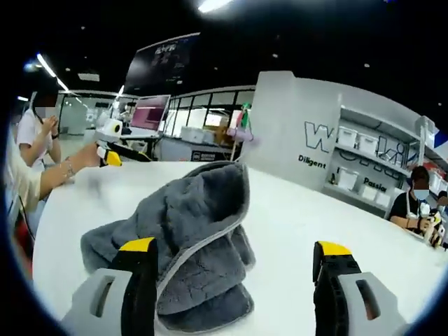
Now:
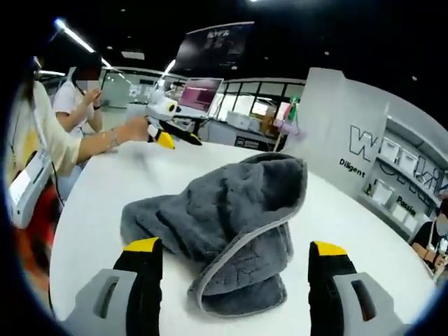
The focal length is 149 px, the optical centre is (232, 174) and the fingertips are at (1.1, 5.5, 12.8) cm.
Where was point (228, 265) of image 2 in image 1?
[176, 282]
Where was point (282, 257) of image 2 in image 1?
[238, 267]
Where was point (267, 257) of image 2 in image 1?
[219, 270]
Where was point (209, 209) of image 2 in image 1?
[155, 229]
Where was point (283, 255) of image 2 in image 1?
[239, 265]
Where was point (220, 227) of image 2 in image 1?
[167, 246]
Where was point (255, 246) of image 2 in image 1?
[202, 260]
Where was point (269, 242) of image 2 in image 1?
[218, 254]
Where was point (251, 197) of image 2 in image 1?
[194, 210]
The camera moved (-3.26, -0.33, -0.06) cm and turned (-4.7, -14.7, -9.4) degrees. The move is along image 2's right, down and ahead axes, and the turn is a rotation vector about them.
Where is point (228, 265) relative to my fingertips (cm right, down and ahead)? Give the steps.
In image 1: (176, 282)
Lens distortion: too large to triangulate
Estimated depth ~ 12.2 cm
Right of the camera ~ -0.3 cm
Down from the camera ~ 8.6 cm
Offset = (right, down, depth) - fingertips = (-0.3, 8.6, 12.2) - (1.1, 5.5, 12.8) = (-1.4, 3.1, -0.6) cm
Between the fingers? no
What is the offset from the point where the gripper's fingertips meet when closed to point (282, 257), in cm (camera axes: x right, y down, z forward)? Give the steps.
In image 1: (238, 267)
Lens distortion: too large to triangulate
Estimated depth ~ 15.4 cm
Right of the camera ~ 6.2 cm
Down from the camera ~ 10.2 cm
Offset = (right, down, depth) - fingertips = (6.2, 10.2, 15.4) - (1.1, 5.5, 12.8) = (5.1, 4.7, 2.6) cm
Between the fingers? no
